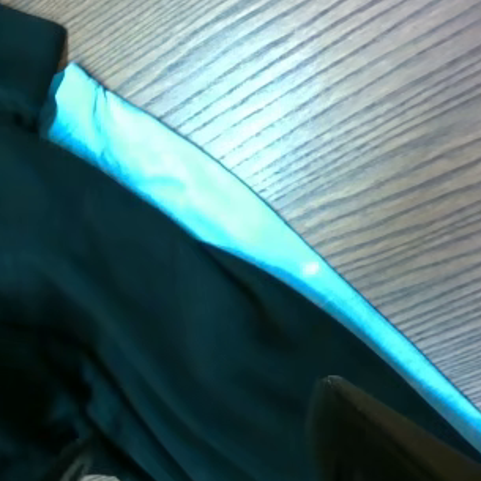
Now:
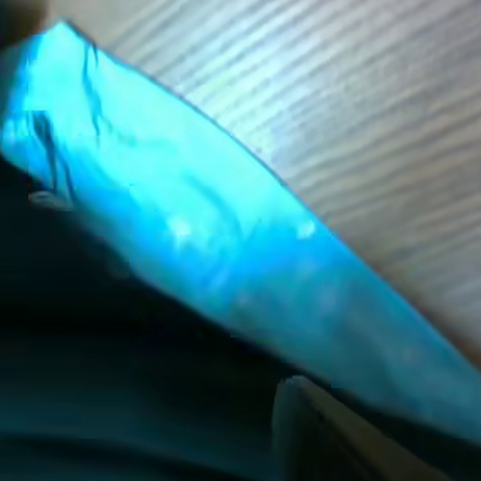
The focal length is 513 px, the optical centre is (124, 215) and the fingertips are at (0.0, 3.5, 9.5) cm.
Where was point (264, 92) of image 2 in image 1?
[268, 135]
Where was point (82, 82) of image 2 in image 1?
[93, 121]
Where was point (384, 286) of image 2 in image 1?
[386, 324]
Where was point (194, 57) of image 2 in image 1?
[201, 100]
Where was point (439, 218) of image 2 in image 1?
[440, 258]
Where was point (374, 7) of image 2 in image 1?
[375, 55]
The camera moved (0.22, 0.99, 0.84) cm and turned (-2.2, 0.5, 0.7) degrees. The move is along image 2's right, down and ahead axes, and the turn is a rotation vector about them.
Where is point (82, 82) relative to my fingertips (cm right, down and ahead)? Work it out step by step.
In image 1: (93, 121)
Lens distortion: small
Without the rotation = (93, 121) rotated by (2.2, -0.5, -0.7) degrees = (87, 101)
Shift in y = 101 - 82 = 19 px
Pixels from centre = 101 - 215 = -114 px
Depth = (focal length * move down - pixels from centre * move ahead) / shift = (513 * 0.99 - (-114) * 0.84) / 19 = (507.87 - (-95.76)) / 19 = 603.63 / 19 = 31.8 cm
Right of the camera = (x - centre x) * depth / focal length = (82 - 124) * 31.8 / 513 = -2.6 cm
Down from the camera = (y - centre y) * depth / focal length = (82 - 215) * 31.8 / 513 = -8.2 cm
Offset = (right, down, depth) - fingertips = (-2.6, -8.2, 31.8) - (0.0, 3.5, 9.5) = (-2.6, -11.7, 22.3) cm
Would the fingertips close on that exact spot? no
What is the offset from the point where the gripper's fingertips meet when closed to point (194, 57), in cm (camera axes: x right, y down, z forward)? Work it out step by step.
In image 1: (201, 100)
Lens distortion: small
Without the rotation = (201, 100) rotated by (2.2, -0.5, -0.7) degrees = (196, 78)
Shift in y = 78 - 57 = 21 px
Pixels from centre = 78 - 215 = -137 px
Depth = (focal length * move down - pixels from centre * move ahead) / shift = (513 * 0.99 - (-137) * 0.84) / 21 = (507.87 - (-115.08)) / 21 = 622.95 / 21 = 29.7 cm
Right of the camera = (x - centre x) * depth / focal length = (194 - 124) * 29.7 / 513 = 4.1 cm
Down from the camera = (y - centre y) * depth / focal length = (57 - 215) * 29.7 / 513 = -9.1 cm
Offset = (right, down, depth) - fingertips = (4.1, -9.1, 29.7) - (0.0, 3.5, 9.5) = (4.1, -12.6, 20.2) cm
Would the fingertips close on that exact spot? no
